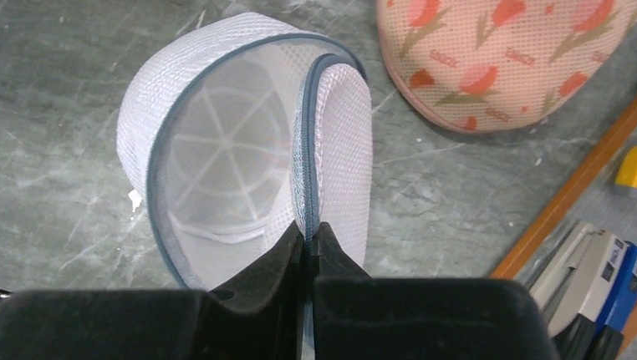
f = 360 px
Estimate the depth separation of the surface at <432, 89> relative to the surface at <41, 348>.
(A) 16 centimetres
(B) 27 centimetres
B
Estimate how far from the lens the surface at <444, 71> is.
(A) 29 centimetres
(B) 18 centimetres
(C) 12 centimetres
A
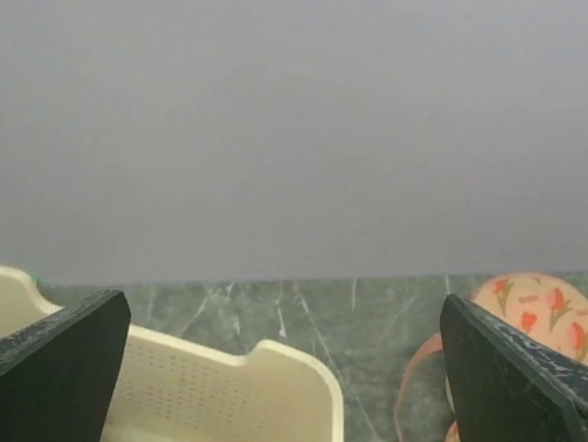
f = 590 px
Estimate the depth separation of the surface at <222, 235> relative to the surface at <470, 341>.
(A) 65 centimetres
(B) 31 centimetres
A
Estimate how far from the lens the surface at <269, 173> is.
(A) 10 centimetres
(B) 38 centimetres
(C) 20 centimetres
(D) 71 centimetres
D
